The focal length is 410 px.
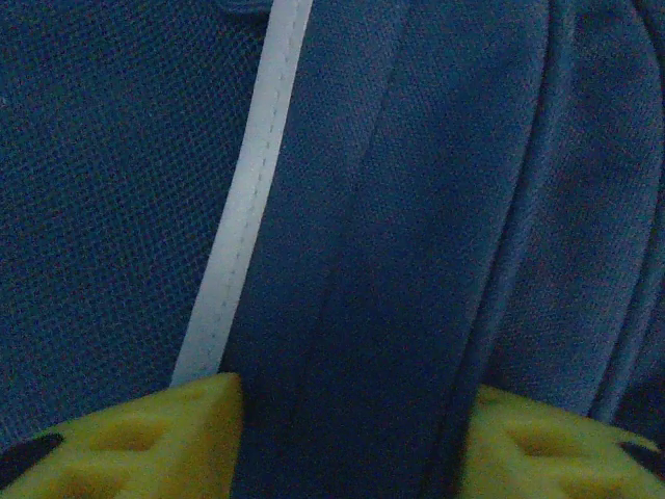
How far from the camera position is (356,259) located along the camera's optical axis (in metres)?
0.081

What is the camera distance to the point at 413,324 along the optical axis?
78mm

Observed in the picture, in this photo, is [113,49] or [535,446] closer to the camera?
[535,446]

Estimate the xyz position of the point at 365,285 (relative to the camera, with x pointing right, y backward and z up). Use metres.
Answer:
(0.006, -0.080, -0.007)

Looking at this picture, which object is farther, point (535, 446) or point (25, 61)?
point (25, 61)

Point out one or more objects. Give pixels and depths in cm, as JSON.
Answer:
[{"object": "student bag", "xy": [416, 208], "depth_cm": 7.9}]

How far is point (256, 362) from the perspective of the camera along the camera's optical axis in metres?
0.087

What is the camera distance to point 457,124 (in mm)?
79

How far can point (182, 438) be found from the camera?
0.064m

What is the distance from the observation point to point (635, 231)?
3.22 inches

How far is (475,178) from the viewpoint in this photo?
76 millimetres

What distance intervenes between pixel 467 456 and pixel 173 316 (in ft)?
0.214

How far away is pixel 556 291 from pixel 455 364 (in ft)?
0.092

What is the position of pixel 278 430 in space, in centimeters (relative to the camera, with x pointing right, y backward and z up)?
(-1.2, -8.7, -3.9)

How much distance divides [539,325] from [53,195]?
0.114 meters

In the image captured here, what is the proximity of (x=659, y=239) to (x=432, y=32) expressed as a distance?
0.209 ft

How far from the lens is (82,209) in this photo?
0.311ft
